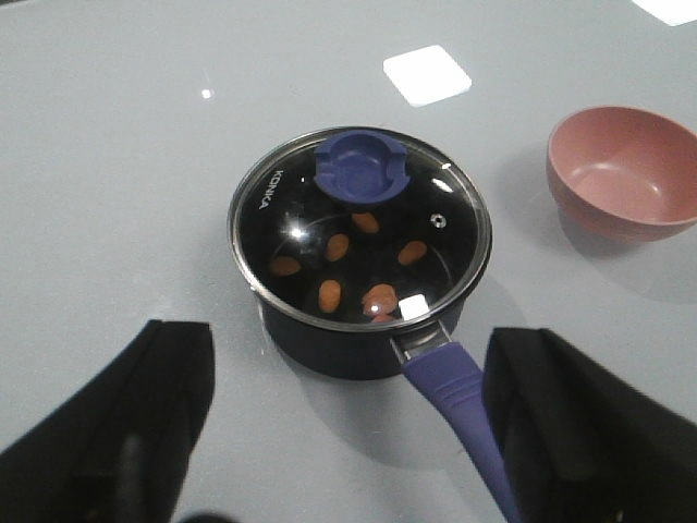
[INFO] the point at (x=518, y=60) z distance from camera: 24.0 inches
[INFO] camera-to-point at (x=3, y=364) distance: 15.2 inches
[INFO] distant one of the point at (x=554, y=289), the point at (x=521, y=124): The point at (x=521, y=124)
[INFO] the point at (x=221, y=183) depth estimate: 19.5 inches
